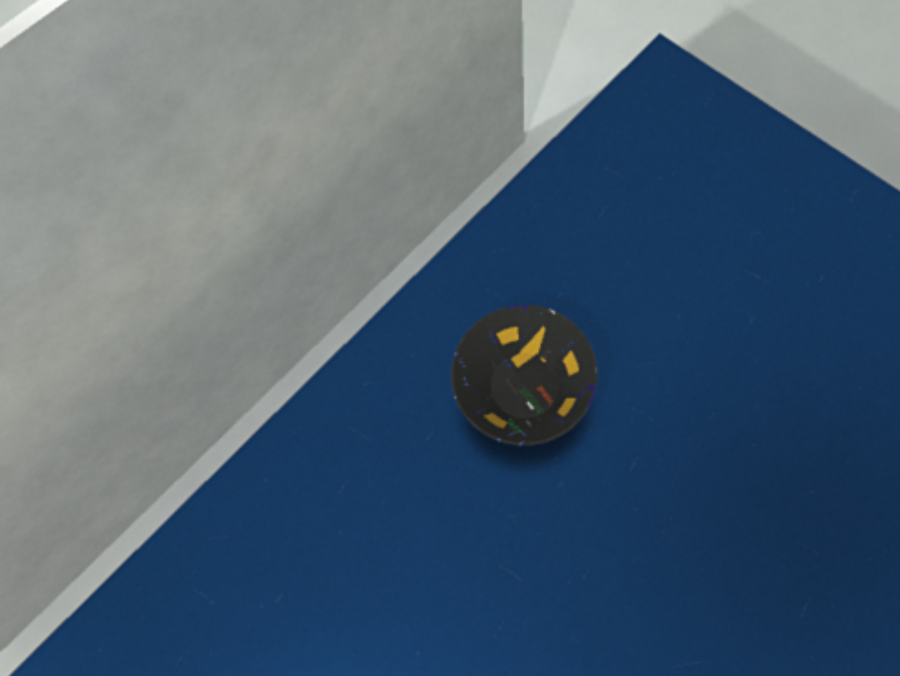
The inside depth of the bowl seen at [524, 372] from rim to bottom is 51 mm.
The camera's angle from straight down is 21°.
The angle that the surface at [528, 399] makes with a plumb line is 90°.
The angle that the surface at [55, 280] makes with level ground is 90°.
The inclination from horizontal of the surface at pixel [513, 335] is 49°.
